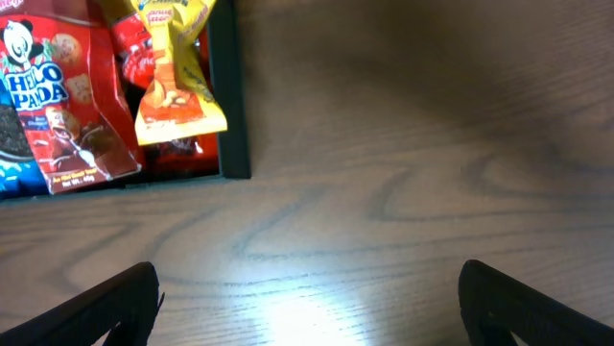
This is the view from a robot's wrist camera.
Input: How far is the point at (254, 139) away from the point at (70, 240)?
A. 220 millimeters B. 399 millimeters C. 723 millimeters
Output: A
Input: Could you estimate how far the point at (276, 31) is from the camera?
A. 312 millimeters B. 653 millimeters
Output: A
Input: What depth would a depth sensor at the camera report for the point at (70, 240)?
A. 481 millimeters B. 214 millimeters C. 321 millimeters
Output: C
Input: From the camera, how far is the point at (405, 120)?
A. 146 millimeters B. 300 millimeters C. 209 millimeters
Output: B
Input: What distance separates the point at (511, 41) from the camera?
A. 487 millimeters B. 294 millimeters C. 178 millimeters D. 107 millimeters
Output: B
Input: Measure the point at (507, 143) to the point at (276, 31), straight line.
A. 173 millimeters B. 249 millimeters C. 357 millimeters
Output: B
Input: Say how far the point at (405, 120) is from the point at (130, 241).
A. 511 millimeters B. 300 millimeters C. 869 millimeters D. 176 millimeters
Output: B
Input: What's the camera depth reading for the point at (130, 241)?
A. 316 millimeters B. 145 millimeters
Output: A
